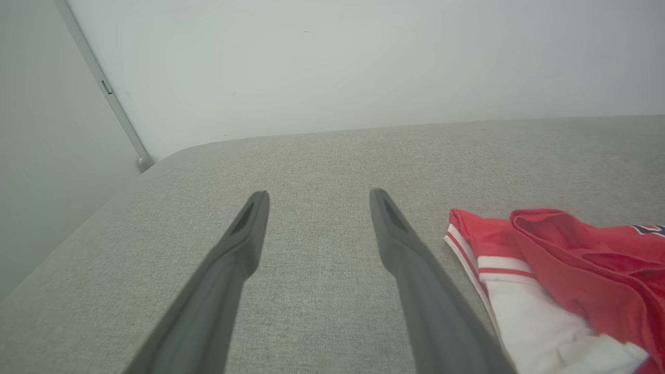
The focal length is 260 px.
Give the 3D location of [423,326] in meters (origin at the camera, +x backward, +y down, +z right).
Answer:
(-0.060, 0.036, 0.022)

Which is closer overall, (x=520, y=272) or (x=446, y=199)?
(x=520, y=272)

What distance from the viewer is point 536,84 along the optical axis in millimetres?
565

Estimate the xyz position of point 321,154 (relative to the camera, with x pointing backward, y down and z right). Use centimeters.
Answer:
(-39.4, -3.9, -1.7)

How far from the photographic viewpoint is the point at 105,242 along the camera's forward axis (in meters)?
0.285

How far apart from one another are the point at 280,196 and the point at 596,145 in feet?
1.395

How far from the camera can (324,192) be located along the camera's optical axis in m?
0.303

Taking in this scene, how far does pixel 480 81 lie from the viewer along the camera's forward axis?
22.64 inches

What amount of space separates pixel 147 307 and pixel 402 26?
2.040 feet

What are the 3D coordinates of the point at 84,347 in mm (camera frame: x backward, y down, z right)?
(-185, 134, -197)

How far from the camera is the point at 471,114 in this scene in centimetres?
61.8

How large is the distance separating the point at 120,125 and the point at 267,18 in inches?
21.23

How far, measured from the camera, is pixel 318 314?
18.9 cm

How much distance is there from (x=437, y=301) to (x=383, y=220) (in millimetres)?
32

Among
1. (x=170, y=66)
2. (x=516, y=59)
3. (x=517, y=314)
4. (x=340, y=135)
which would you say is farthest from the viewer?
(x=170, y=66)

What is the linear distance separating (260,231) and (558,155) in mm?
386

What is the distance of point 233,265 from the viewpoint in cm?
7.5

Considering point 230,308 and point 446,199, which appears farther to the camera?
point 446,199

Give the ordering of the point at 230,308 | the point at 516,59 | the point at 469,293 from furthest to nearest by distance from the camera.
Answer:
the point at 516,59
the point at 469,293
the point at 230,308

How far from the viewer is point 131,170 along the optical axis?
745 millimetres

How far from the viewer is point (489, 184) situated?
280 millimetres

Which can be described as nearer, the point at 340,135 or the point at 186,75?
the point at 340,135

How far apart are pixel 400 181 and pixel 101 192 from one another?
77.9cm
